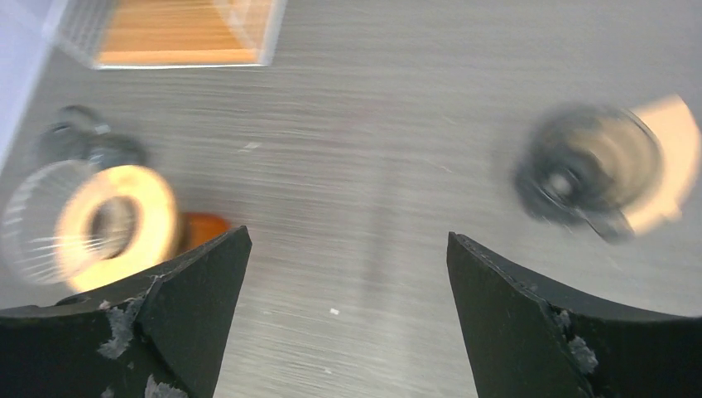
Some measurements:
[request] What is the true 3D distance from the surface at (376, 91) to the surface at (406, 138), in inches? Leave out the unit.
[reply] 3.1
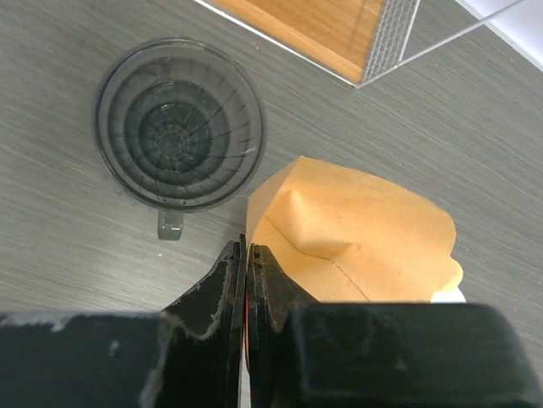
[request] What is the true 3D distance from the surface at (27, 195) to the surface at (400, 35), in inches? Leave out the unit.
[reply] 16.7
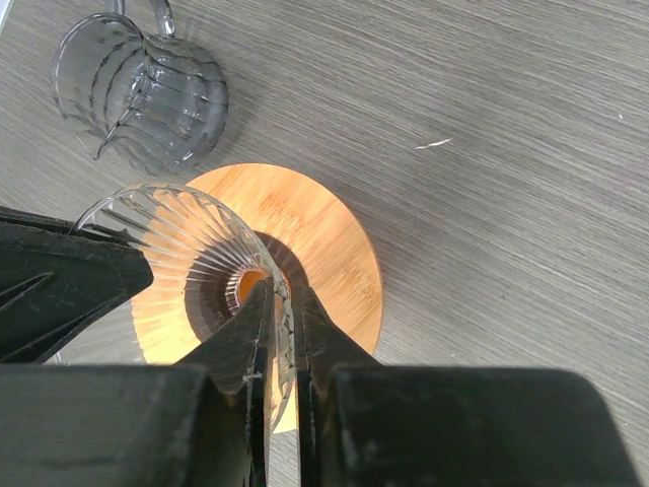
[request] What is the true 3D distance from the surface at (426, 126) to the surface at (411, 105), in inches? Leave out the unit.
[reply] 0.8
